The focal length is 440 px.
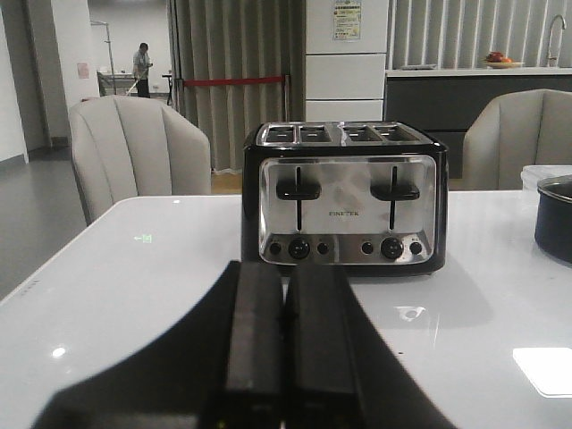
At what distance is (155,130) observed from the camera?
160.1 centimetres

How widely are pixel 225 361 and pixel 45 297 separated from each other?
562 millimetres

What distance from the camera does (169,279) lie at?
58.6 cm

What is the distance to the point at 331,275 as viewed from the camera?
11.0cm

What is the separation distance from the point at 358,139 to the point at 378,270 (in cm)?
19.3

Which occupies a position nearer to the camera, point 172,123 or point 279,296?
point 279,296

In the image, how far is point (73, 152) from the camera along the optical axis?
135.8 cm

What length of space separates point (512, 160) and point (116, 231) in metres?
1.478

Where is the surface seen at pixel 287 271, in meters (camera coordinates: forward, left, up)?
(0.558, -0.001, -0.098)

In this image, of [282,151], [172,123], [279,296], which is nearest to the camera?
[279,296]

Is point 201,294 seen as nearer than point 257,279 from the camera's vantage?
No

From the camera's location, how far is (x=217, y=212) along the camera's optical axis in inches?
33.07

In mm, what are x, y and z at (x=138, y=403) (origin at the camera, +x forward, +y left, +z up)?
(60, 20, -29)

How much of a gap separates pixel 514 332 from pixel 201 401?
18.86 inches

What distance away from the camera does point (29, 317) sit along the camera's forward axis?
1.652 ft

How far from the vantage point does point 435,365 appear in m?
0.412

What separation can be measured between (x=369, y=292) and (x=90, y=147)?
46.27 inches

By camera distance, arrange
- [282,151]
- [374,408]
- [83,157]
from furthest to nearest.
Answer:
[83,157] > [282,151] > [374,408]

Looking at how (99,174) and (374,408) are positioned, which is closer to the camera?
(374,408)

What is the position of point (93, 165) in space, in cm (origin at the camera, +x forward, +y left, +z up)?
(140.9, 61.8, 9.2)

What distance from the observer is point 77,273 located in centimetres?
60.8

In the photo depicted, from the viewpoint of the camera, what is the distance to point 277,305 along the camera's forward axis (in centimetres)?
9.7

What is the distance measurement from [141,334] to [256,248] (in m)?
0.166
